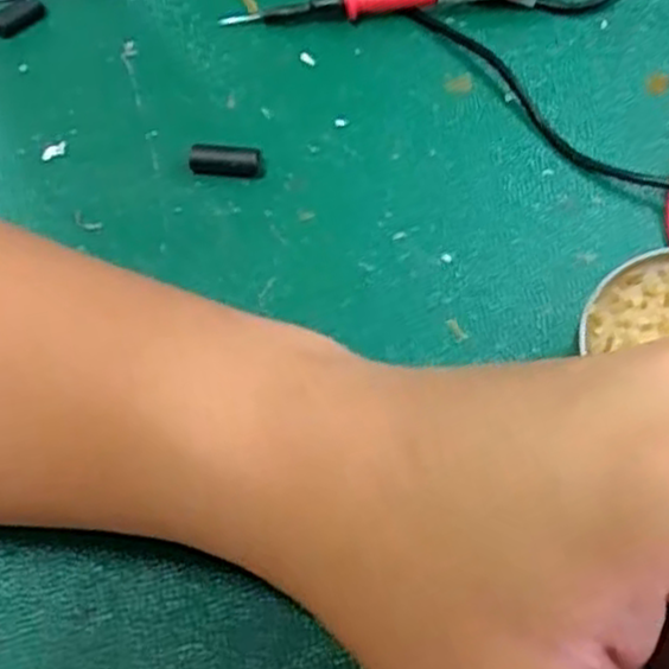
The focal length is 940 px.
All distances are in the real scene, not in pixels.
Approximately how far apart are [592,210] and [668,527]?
6.68 inches

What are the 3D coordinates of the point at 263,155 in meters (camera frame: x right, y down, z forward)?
(-0.023, -0.059, 0.304)

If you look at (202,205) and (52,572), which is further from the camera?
(202,205)

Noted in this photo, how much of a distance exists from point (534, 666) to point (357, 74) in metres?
0.225

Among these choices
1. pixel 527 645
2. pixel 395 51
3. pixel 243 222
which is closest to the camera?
pixel 527 645

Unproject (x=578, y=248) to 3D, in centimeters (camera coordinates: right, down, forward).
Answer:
(7.5, -2.7, 28.7)

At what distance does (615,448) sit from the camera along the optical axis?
148mm

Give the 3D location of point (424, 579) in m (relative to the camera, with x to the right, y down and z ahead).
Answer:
(0.015, 0.042, 0.162)

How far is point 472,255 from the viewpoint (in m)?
0.287

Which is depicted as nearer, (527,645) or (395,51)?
(527,645)

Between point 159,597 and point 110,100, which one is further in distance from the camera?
point 110,100

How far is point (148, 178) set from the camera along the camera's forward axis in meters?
0.303

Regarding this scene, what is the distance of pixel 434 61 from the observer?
32.7 cm

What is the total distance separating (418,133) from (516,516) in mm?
187

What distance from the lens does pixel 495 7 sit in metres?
0.338

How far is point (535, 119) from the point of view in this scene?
0.309m

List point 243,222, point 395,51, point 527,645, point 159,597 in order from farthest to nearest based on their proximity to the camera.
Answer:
point 395,51
point 243,222
point 159,597
point 527,645

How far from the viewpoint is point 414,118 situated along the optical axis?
0.316 metres

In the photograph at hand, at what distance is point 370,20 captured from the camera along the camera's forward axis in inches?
13.28

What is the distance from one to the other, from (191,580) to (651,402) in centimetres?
13.4

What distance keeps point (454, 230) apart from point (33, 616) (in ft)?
0.529

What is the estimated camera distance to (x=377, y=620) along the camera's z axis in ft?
0.561
